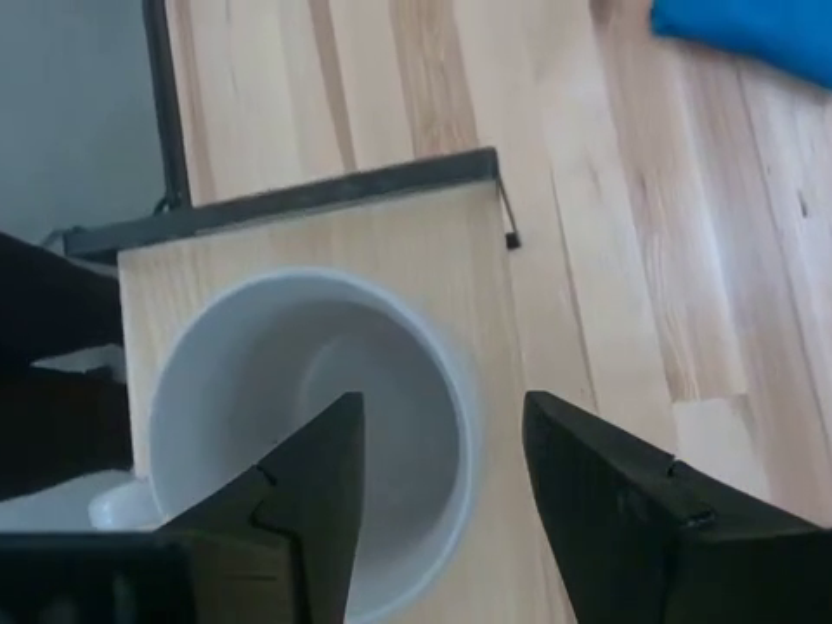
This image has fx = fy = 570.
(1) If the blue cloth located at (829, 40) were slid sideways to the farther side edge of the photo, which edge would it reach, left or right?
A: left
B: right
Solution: A
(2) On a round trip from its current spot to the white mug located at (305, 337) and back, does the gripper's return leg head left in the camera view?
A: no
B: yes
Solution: A
